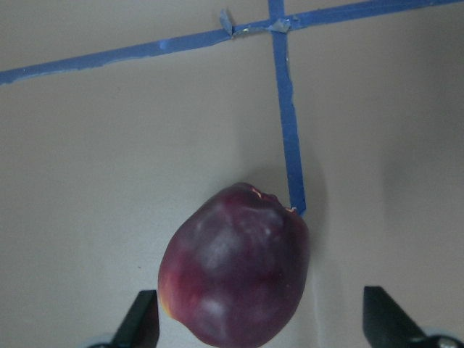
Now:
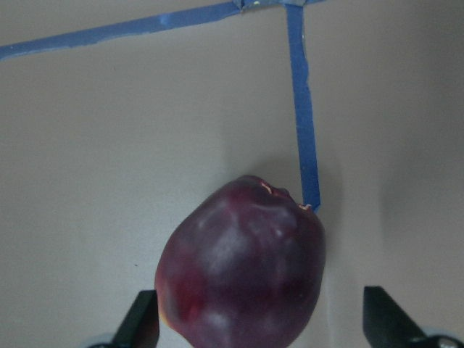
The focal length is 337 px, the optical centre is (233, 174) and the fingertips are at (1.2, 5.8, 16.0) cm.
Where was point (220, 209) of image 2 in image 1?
[216, 211]
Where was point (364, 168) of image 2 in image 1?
[344, 175]
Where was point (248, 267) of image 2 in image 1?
[241, 261]
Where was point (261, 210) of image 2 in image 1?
[252, 212]
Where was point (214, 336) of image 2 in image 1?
[212, 322]
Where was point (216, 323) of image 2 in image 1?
[214, 310]
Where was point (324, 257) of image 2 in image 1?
[308, 252]
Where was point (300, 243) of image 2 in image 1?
[286, 240]
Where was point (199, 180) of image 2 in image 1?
[196, 189]
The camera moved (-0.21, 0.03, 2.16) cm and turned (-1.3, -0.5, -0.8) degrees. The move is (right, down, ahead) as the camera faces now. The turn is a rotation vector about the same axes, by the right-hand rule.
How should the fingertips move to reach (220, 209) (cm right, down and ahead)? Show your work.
Same point in image 1: (216, 211)
Lens distortion: small
With the camera's turn undone = (216, 211) rotated by (1.3, 0.5, 0.8) degrees = (219, 203)
Disparity in y = 203 - 209 = -6 px, too small to triangulate
Depth: about 16.1 cm
Right of the camera = (x - centre x) * depth / focal length = (220 - 233) * 16.1 / 337 = -0.6 cm
Down from the camera = (y - centre y) * depth / focal length = (209 - 174) * 16.1 / 337 = 1.7 cm
Offset = (right, down, depth) - fingertips = (-0.6, 1.7, 16.1) - (1.2, 5.8, 16.0) = (-1.8, -4.1, 0.1) cm
Between the fingers? no
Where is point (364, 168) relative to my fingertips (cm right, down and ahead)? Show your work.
Same point in image 1: (344, 175)
Lens distortion: small
With the camera's turn undone = (344, 175) rotated by (1.3, 0.5, 0.8) degrees = (347, 169)
Disparity in x = 347 - 364 = -17 px
Pixels from centre = 347 - 233 = 114 px
Depth = (focal length * move right - pixels from centre * move ahead) / disparity = (337 * (-0.21) - 114 * 2.16) / (-17) = (-70.77 - 246.24) / (-17) = -317.01 / (-17) = 18.6 cm
Right of the camera = (x - centre x) * depth / focal length = (364 - 233) * 18.6 / 337 = 7.2 cm
Down from the camera = (y - centre y) * depth / focal length = (168 - 174) * 18.6 / 337 = -0.3 cm
Offset = (right, down, depth) - fingertips = (7.2, -0.3, 18.6) - (1.2, 5.8, 16.0) = (6.0, -6.1, 2.6) cm
Between the fingers? no
